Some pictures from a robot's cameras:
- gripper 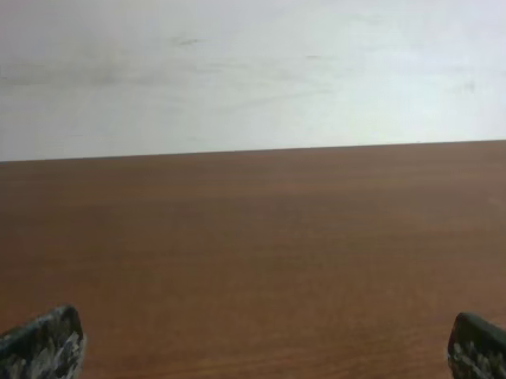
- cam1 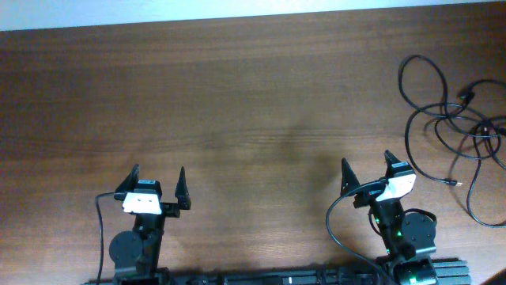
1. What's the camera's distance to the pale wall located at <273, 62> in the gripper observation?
Its depth is about 57.0 centimeters.
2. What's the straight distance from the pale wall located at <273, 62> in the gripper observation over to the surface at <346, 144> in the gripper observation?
roughly 18.5 centimeters
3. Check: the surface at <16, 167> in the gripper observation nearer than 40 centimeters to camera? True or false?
False
